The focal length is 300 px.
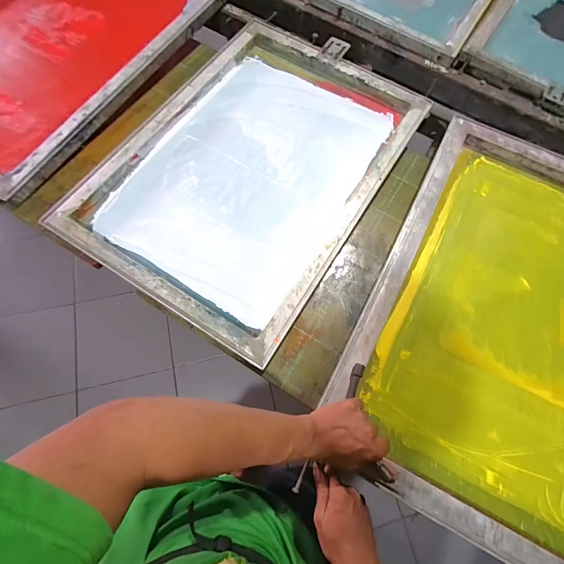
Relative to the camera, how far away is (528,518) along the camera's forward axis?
0.438 metres

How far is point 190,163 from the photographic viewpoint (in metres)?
0.624

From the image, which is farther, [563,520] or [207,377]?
[207,377]

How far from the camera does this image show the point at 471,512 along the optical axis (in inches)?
16.44

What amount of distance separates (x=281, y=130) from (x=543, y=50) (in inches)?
35.79

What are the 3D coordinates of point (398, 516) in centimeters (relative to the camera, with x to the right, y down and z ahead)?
(47.6, 95.7, 122.3)

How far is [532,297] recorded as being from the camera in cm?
55.5

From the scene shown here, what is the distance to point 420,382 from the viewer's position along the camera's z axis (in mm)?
494

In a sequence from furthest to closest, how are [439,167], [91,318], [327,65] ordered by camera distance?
[91,318]
[327,65]
[439,167]

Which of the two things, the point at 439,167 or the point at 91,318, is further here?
the point at 91,318

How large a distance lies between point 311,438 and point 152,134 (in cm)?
63.3

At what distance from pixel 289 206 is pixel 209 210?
15.3 cm

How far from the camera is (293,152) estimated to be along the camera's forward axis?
65.0 cm

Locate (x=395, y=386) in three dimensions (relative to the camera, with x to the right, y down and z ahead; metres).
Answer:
(0.185, 0.170, 0.492)

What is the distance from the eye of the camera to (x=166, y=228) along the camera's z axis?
0.573 m

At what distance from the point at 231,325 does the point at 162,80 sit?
618 mm

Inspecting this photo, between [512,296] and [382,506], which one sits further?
[382,506]

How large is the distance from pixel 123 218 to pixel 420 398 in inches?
24.19

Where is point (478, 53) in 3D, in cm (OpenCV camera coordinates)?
(49.4, -57.5, 77.1)

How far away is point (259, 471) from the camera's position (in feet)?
3.890

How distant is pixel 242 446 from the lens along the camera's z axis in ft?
1.028

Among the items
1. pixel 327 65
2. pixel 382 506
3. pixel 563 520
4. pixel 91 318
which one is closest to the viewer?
pixel 563 520

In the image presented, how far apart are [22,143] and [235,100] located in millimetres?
449
